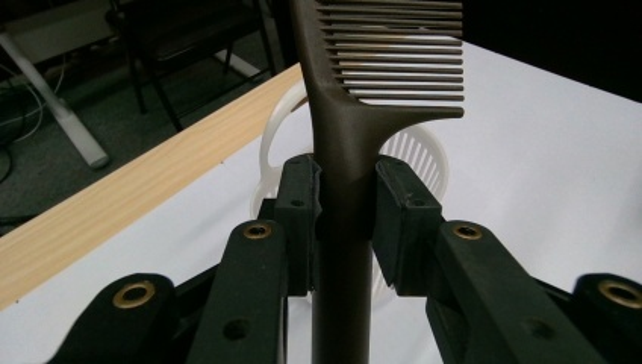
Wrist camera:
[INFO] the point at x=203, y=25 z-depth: 39.8 inches
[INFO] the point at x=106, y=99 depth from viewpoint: 57.4 inches
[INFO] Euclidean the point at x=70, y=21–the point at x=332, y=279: 62.5 inches
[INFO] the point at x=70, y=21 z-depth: 47.9 inches
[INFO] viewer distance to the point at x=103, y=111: 55.3 inches
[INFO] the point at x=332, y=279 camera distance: 3.9 inches
